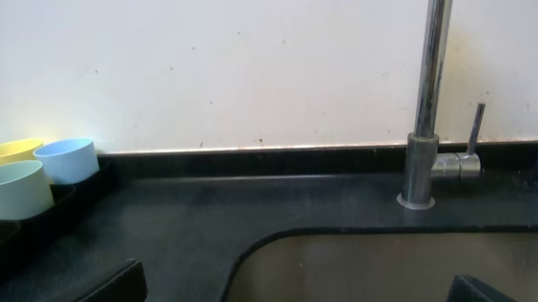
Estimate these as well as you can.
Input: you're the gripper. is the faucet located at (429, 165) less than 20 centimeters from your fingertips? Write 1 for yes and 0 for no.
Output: 0
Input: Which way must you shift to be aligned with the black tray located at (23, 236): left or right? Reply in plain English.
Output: In this image, the black tray located at (23, 236) sits on the gripper's left.
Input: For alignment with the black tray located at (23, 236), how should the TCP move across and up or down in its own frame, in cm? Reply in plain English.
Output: The in-plane displacement from the gripper axis to the black tray located at (23, 236) amounts to 31.2 centimeters to the left and 15.2 centimeters down.
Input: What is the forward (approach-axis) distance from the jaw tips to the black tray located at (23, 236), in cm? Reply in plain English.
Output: The along-axis distance from the fingertips to the black tray located at (23, 236) works out to 20.0 centimeters.
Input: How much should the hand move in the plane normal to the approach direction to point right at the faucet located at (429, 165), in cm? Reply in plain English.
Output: The in-plane displacement from the gripper axis to the faucet located at (429, 165) amounts to 15.9 centimeters to the right and 9.5 centimeters down.
